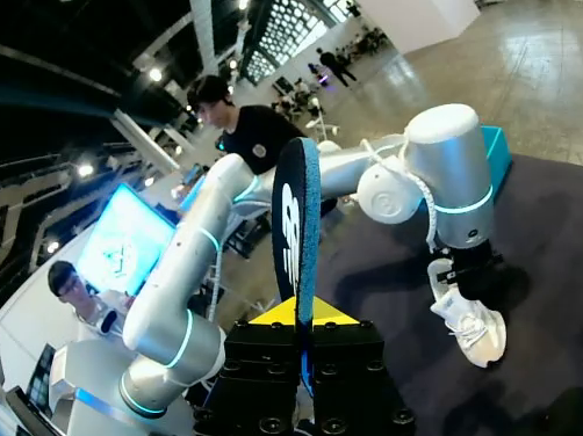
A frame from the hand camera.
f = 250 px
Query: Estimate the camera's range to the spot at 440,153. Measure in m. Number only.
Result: 0.23
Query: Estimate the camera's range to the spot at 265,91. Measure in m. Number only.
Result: 6.73
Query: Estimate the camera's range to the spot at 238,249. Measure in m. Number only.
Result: 3.67
